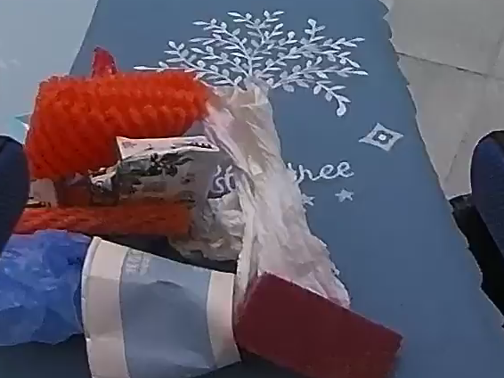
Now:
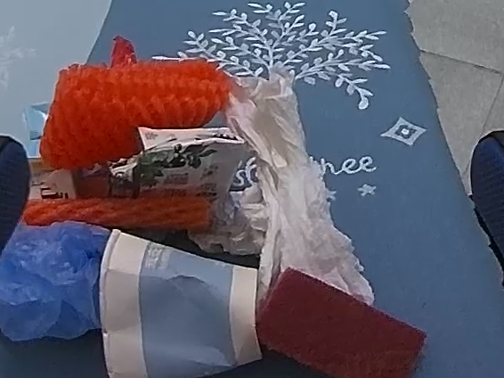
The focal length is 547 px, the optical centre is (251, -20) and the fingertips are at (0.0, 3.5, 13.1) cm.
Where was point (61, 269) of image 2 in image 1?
[44, 276]
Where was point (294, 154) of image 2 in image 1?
[270, 162]
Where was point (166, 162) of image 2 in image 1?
[144, 171]
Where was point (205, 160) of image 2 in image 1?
[181, 169]
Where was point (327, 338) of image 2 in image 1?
[304, 340]
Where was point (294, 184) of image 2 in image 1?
[270, 191]
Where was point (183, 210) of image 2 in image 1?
[162, 218]
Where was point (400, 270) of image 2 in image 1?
[377, 273]
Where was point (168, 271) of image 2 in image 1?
[148, 277]
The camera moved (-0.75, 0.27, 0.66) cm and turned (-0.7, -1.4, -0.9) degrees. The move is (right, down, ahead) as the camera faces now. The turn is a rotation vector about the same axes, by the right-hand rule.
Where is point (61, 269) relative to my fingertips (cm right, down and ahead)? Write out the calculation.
Match in image 1: (44, 276)
Lens distortion: too large to triangulate
Depth by eye ≈ 20.7 cm
Right of the camera ≈ -8.4 cm
Down from the camera ≈ 12.8 cm
Offset = (right, down, depth) - fingertips = (-8.4, 12.8, 20.7) - (0.0, 3.5, 13.1) = (-8.4, 9.3, 7.6) cm
If I closed now, would that point be between the fingertips? no
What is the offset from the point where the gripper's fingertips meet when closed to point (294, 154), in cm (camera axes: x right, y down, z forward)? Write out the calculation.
Match in image 1: (270, 162)
Lens distortion: too large to triangulate
Depth by eye ≈ 29.4 cm
Right of the camera ≈ 2.4 cm
Down from the camera ≈ 9.7 cm
Offset = (right, down, depth) - fingertips = (2.4, 9.7, 29.4) - (0.0, 3.5, 13.1) = (2.4, 6.2, 16.3) cm
If I closed now, would that point be between the fingertips? no
